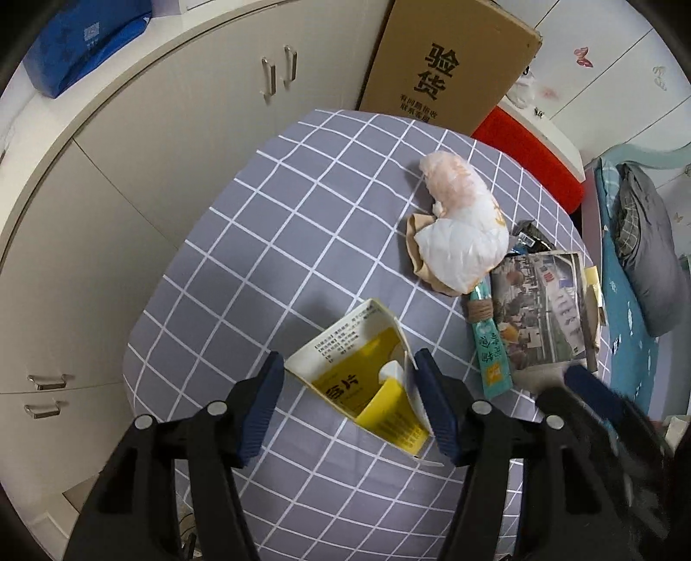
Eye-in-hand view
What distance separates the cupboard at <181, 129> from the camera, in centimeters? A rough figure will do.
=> Looks like 30 cm.
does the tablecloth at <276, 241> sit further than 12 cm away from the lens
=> yes
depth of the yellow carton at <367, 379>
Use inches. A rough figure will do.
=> Estimated at 5 in.
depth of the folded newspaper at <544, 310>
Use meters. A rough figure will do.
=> 0.19 m or so.
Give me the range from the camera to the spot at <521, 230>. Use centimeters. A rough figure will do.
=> Around 23 cm.
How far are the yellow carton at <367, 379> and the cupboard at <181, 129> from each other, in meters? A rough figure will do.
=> I get 0.44 m.
